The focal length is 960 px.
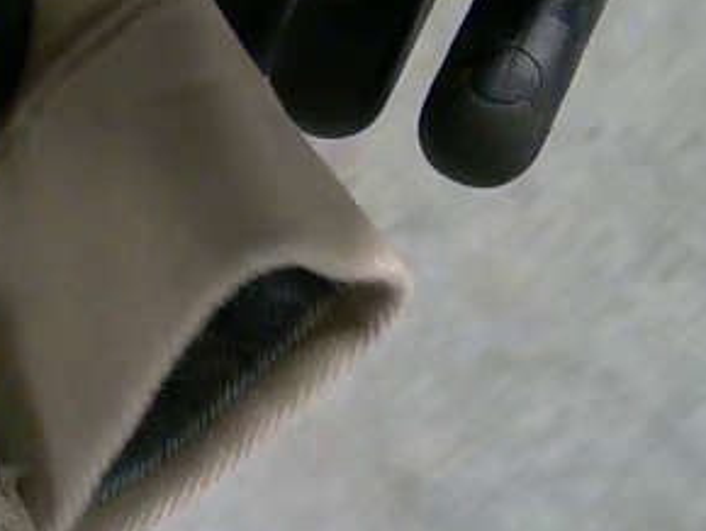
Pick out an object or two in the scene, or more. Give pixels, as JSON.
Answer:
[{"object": "waistband", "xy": [154, 193]}]

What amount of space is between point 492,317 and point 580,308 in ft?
0.174

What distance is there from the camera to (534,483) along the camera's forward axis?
25.46 inches

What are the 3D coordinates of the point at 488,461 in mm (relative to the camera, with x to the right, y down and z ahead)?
(83, 123, 648)

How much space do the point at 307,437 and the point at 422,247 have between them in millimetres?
148

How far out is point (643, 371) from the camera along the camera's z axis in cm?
63.4

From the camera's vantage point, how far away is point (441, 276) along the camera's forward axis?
2.100ft

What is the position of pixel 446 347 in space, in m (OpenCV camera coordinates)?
(0.058, 0.051, 0.644)

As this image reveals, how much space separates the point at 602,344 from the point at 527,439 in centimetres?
7.6

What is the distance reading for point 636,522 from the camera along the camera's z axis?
2.108 feet

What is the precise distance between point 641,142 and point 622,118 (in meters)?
0.019

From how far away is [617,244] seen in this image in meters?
0.628

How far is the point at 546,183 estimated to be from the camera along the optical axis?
628 millimetres

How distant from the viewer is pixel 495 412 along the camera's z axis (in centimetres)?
64.5

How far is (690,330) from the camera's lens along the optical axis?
62.9cm
